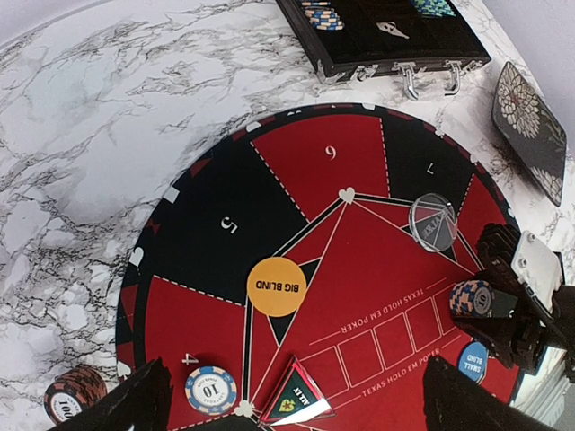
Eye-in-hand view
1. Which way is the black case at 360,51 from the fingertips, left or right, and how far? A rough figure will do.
69 mm right, approximately.
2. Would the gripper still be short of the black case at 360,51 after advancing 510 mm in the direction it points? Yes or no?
no
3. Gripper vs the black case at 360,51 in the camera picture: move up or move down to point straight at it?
Go up to aim at the black case at 360,51.
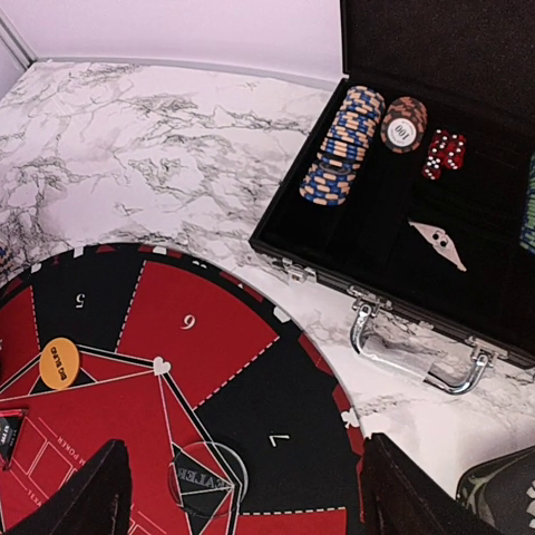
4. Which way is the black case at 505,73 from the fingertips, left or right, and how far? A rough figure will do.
224 mm right, approximately.
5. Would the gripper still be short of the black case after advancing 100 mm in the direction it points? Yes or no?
yes
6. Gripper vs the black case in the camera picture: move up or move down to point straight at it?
Go up to aim at the black case.
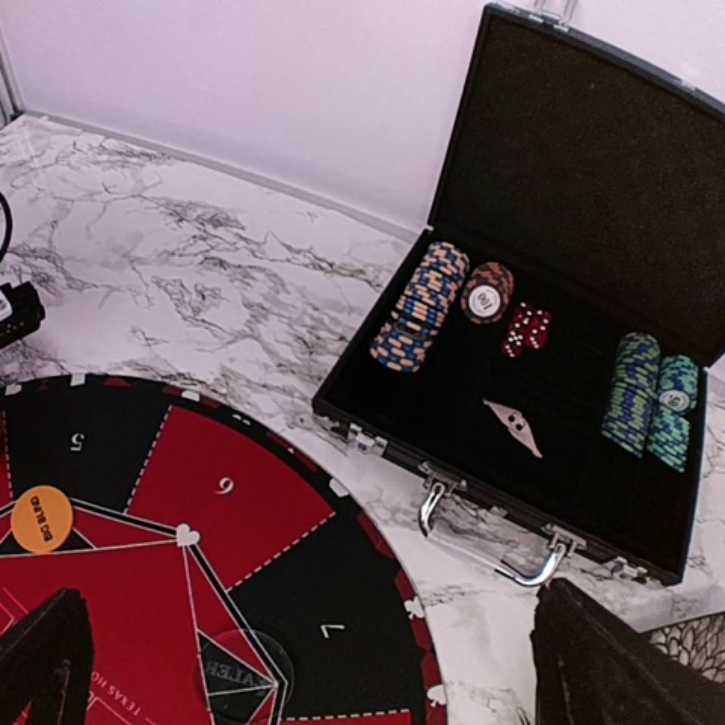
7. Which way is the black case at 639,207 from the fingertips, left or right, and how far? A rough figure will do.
253 mm right, approximately.
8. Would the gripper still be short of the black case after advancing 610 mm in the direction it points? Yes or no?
no
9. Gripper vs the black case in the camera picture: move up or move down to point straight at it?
Go up to aim at the black case.
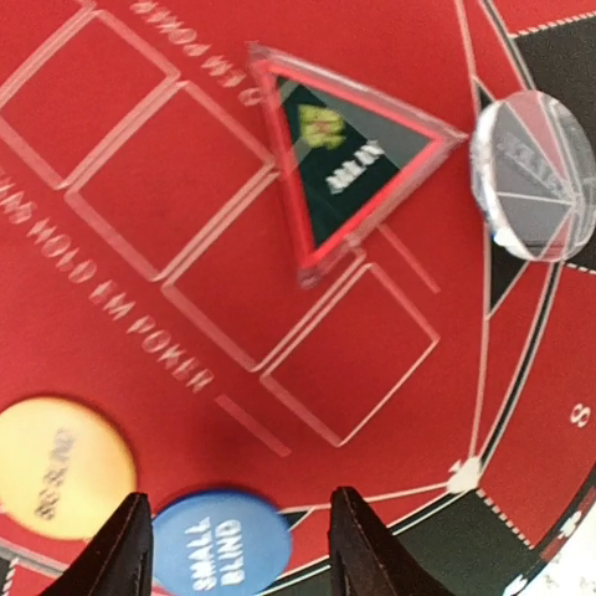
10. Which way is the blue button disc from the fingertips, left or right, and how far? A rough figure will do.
5 mm left, approximately.
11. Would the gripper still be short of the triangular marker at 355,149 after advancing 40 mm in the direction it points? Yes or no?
yes
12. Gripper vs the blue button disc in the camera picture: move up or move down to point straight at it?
Go down to aim at the blue button disc.
